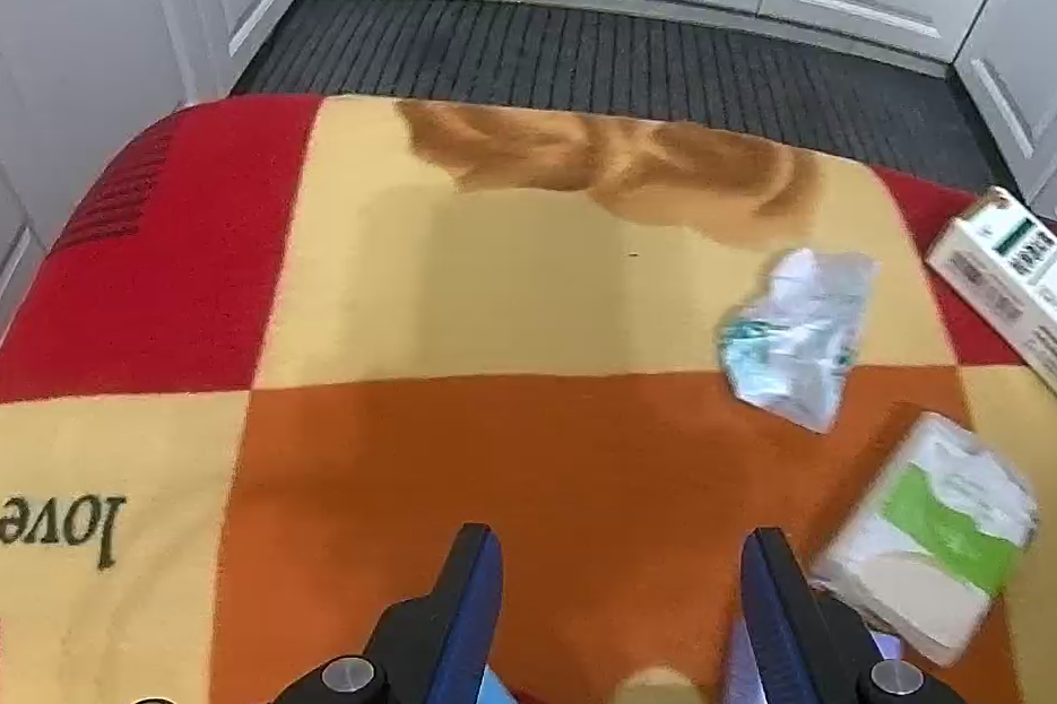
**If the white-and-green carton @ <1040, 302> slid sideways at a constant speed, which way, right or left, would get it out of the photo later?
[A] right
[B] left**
B

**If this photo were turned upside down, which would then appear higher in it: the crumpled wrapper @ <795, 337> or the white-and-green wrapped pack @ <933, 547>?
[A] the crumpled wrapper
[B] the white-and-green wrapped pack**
B

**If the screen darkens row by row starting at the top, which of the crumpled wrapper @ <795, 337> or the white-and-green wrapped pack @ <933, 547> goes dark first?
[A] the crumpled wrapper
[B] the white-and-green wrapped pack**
A

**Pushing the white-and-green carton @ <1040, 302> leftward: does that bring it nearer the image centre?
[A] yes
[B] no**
A

